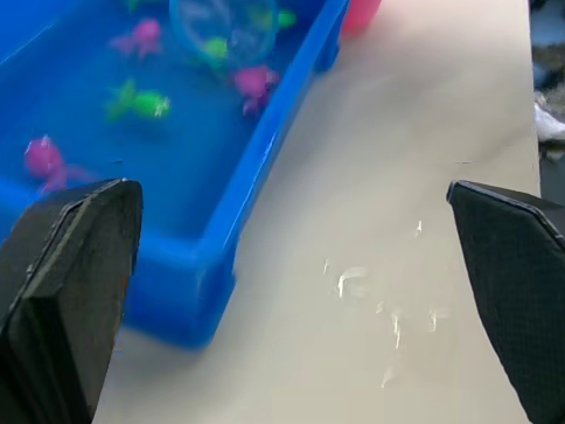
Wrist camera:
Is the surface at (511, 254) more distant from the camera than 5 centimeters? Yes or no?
yes
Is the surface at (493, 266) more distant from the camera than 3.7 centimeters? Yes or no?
yes
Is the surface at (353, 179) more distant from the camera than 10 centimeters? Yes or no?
yes
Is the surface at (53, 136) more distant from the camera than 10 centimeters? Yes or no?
yes
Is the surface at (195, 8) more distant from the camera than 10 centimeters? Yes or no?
yes
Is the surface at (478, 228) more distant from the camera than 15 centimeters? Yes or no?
no
